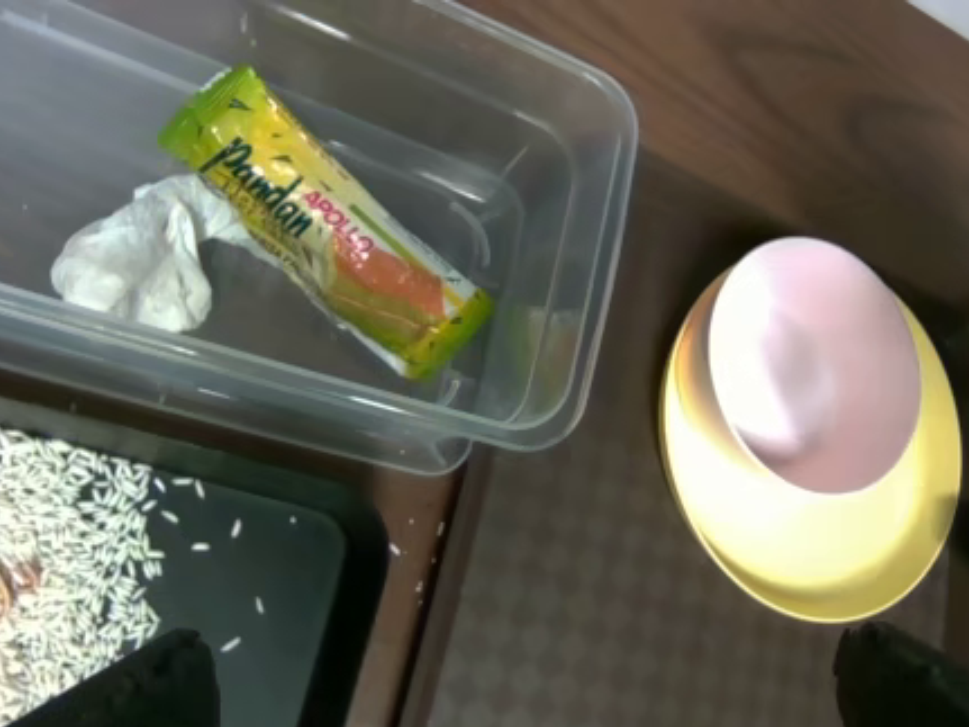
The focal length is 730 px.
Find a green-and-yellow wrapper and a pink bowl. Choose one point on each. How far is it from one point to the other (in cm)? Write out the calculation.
Green-and-yellow wrapper: pixel (374, 277), depth ~ 29.7 cm
Pink bowl: pixel (810, 336), depth ~ 38.0 cm
Difference in the image plane ~ 21.1 cm
Depth difference = 38.0 - 29.7 = 8.3 cm
Straight-line distance = sqrt(difference in the image plane**2 + depth difference**2) = sqrt(21.1**2 + 8.3**2) = 22.7 cm
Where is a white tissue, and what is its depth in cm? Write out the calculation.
Position in the image: (124, 268)
Edges: (115, 213), (203, 321)
Size in the image = sqrt((203 - 115)**2 + (321 - 213)**2) = 139 px
True size ~ 4.7 cm
Depth = focal length * true size / size in the image = 730 * 4.7 / 139 = 24.7 cm
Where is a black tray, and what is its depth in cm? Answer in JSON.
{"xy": [304, 561], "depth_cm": 28.7}
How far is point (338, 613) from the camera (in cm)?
28.8
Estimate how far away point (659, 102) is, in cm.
38.6
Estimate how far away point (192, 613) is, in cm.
27.0
